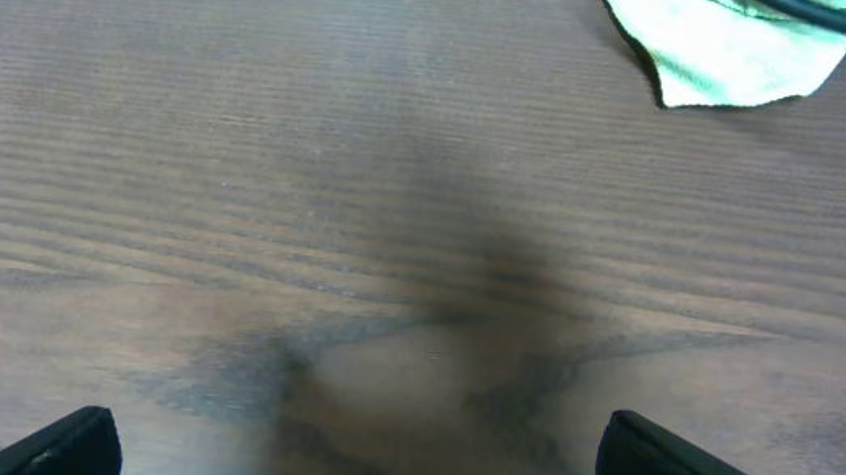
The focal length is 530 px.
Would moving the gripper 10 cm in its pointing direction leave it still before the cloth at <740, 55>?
yes
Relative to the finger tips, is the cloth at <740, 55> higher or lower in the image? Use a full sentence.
In the image, the cloth at <740, 55> appears higher than the finger tips.
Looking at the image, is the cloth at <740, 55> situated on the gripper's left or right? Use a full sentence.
Compared with the jaws, the cloth at <740, 55> is off to the right.
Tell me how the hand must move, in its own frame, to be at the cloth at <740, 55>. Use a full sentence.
The fingertips will meet the cloth at <740, 55> after a gripper-frame move of 18.3 cm right, 4.7 cm up and 19.0 cm forward.
